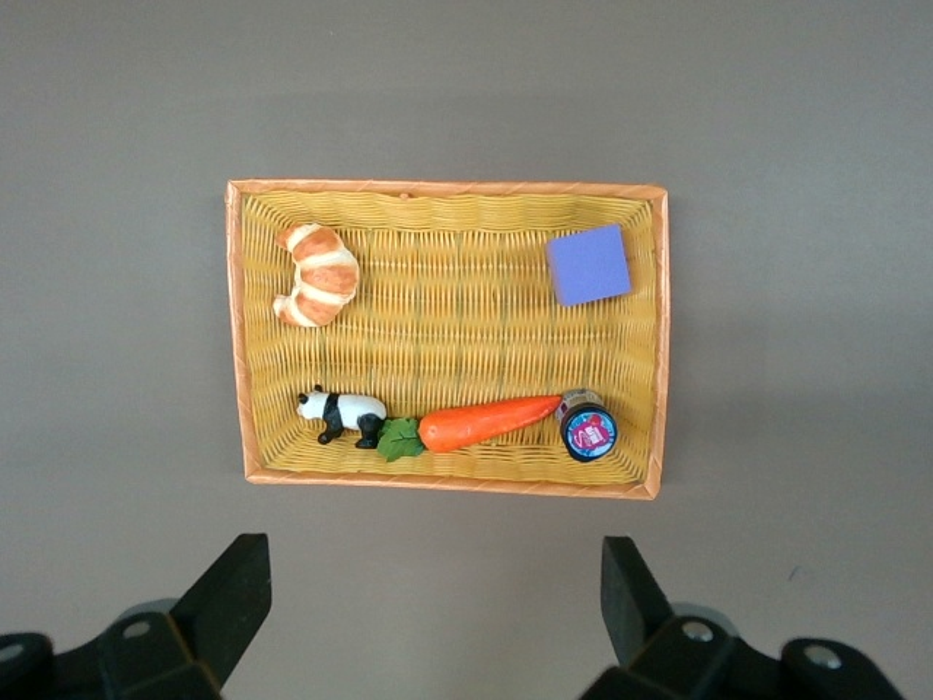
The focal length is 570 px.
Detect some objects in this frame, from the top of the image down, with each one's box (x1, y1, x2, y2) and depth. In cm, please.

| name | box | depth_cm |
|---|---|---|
| yellow wicker basket | [226, 179, 669, 499] | 56.9 |
| toy croissant | [273, 223, 360, 327] | 52.3 |
| blue block | [547, 225, 631, 306] | 49.5 |
| toy panda | [297, 385, 388, 449] | 55.4 |
| orange toy carrot | [418, 395, 561, 452] | 55.3 |

